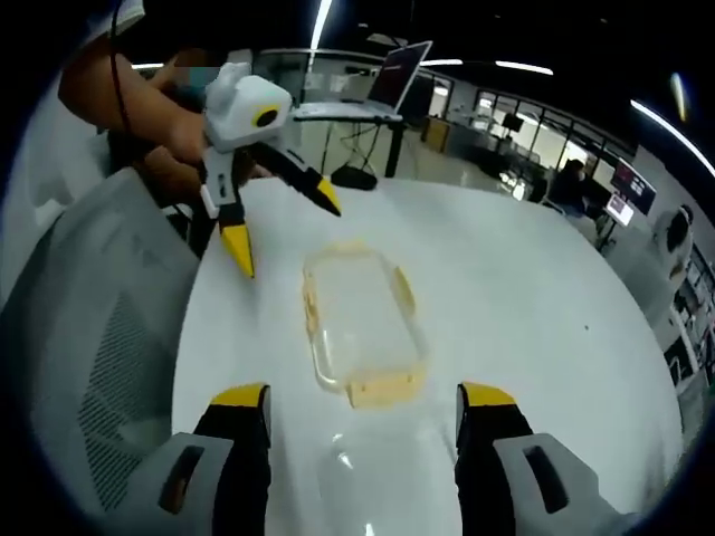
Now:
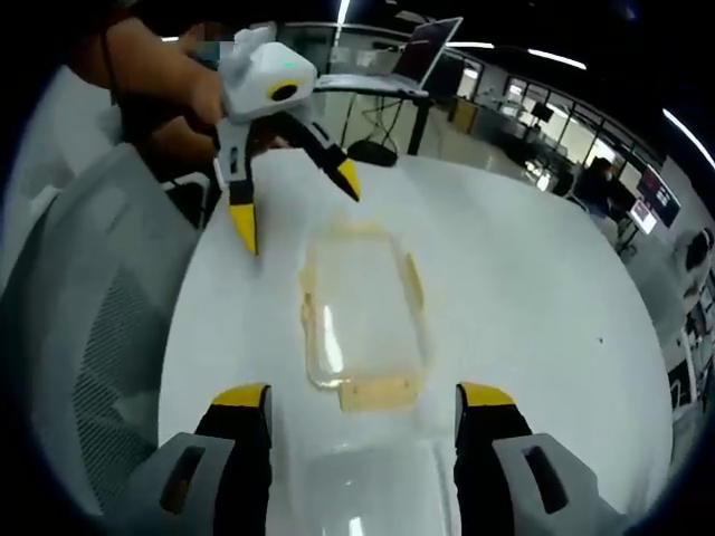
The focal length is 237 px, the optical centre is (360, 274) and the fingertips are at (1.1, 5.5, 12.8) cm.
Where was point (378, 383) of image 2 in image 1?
[384, 381]
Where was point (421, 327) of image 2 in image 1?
[415, 330]
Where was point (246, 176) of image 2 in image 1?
[235, 200]
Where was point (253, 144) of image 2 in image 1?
[236, 172]
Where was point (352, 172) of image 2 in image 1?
[331, 190]
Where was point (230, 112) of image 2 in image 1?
[216, 141]
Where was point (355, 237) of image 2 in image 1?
[346, 255]
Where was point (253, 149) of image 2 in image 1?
[237, 176]
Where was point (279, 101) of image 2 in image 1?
[262, 127]
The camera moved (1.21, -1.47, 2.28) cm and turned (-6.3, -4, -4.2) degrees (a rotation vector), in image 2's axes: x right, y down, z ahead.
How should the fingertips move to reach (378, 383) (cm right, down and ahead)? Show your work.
Match in image 1: (384, 381)
Lens distortion: small
With the camera's turn undone = (384, 381) rotated by (6.3, 4, 4.2) degrees = (393, 354)
Disparity in y = 354 − 383 = -29 px
Pixels from centre = 354 − 274 = 80 px
Depth = (focal length × move down − pixels from centre × move ahead) / disparity = (237 × (-1.47) − 80 × 2.28) / (-29) = (-348.39 − 182.4) / (-29) = -530.79 / (-29) = 18.3 cm
Right of the camera ≈ 1.5 cm
Down from the camera ≈ 9.1 cm
From the fingertips = (right, down, depth) − fingertips = (1.5, 9.1, 18.3) − (1.1, 5.5, 12.8) = (0.4, 3.6, 5.5) cm
Is that point where the fingertips would close? no
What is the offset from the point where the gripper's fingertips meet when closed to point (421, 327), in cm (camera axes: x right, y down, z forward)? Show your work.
Match in image 1: (415, 330)
Lens distortion: small
With the camera's turn undone = (415, 330) rotated by (6.3, 4, 4.2) degrees = (428, 308)
Disparity in y = 308 − 327 = -19 px
Pixels from centre = 308 − 274 = 34 px
Depth = (focal length × move down − pixels from centre × move ahead) / disparity = (237 × (-1.47) − 34 × 2.28) / (-19) = (-348.39 − 77.52) / (-19) = -425.91 / (-19) = 22.4 cm
Right of the camera ≈ 6.0 cm
Down from the camera ≈ 5.2 cm
From the fingertips = (right, down, depth) − fingertips = (6.0, 5.2, 22.4) − (1.1, 5.5, 12.8) = (4.9, -0.3, 9.6) cm
Is that point where the fingertips would close? no
